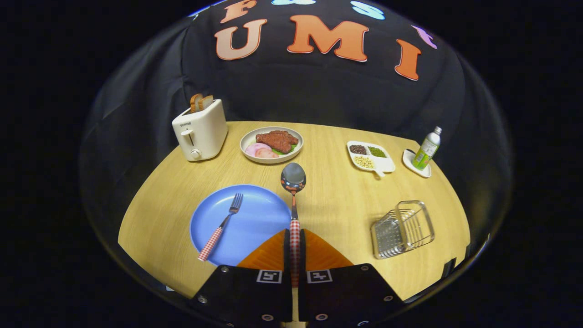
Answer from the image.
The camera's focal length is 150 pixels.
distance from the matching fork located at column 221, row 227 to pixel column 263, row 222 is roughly 81 millimetres
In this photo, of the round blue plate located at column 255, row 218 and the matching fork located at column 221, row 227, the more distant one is the round blue plate.
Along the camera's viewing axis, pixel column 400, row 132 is 649 millimetres out.
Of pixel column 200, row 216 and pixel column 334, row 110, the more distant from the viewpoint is pixel column 334, row 110.
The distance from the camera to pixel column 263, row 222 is 260 millimetres.
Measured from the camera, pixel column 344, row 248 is 228 millimetres away.
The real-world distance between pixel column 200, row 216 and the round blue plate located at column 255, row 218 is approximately 117 millimetres.
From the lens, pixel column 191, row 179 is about 340 millimetres away.
